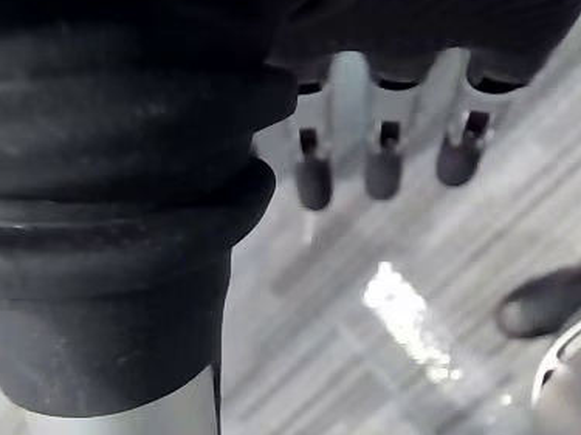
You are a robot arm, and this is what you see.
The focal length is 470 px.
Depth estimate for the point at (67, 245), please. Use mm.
~56 millimetres

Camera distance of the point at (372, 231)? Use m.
~0.597 metres

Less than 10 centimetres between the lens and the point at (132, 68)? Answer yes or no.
Yes

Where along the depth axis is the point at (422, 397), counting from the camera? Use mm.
~568 millimetres

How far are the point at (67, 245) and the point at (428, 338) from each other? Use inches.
~22.3 inches

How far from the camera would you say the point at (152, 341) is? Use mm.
~66 millimetres

